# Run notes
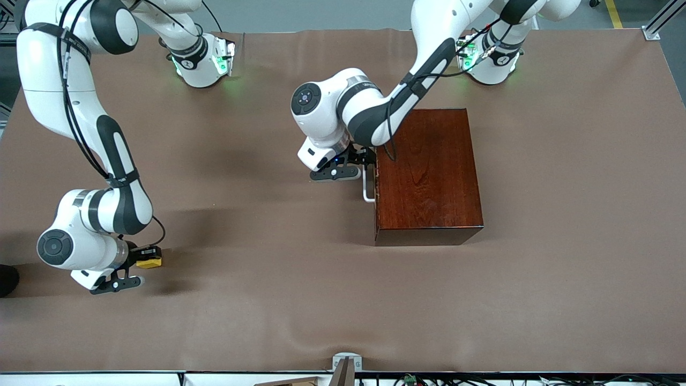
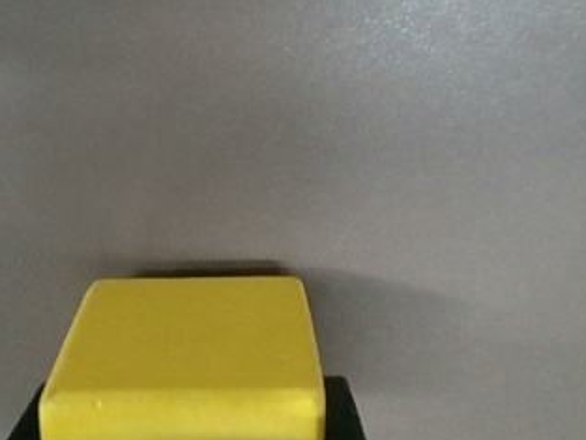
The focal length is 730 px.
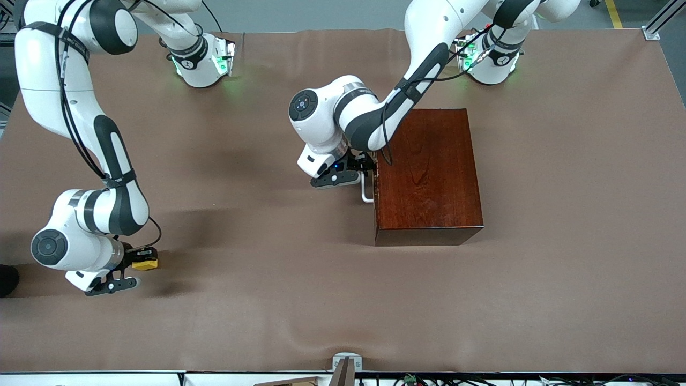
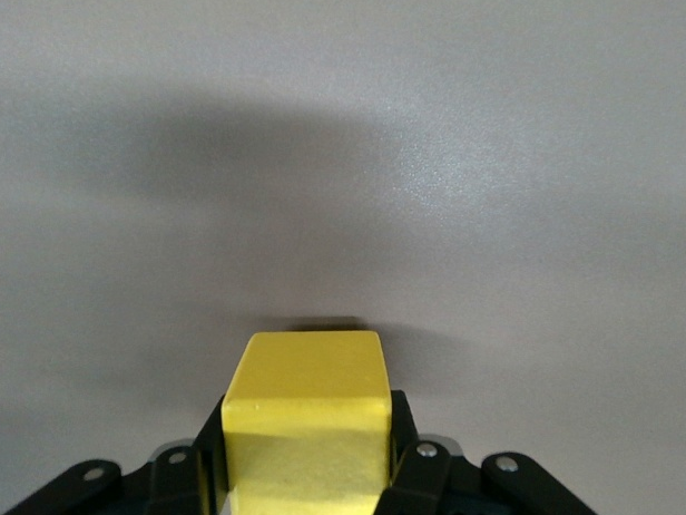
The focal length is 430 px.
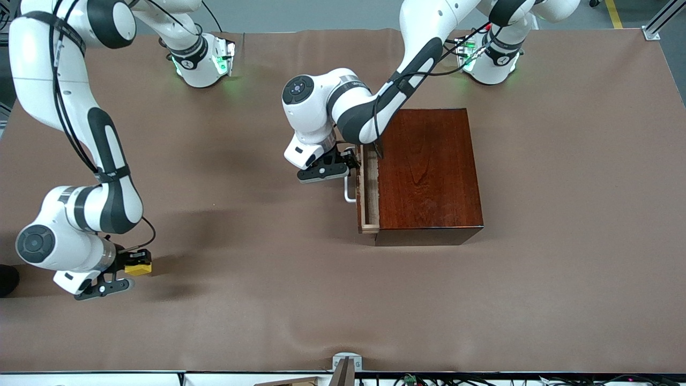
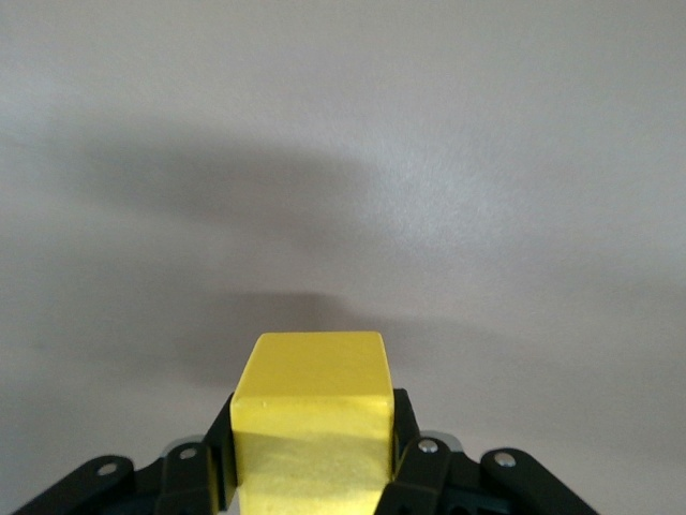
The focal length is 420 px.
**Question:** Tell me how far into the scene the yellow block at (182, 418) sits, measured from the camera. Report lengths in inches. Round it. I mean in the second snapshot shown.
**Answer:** 5

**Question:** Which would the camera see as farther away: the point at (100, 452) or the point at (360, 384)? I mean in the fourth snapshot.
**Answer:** point at (100, 452)

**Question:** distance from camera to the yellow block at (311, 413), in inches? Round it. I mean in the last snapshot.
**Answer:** 5

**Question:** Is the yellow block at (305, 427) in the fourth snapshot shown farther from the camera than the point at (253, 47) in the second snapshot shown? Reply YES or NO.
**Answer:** NO

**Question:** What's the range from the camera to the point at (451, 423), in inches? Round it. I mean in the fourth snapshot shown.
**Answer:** 8

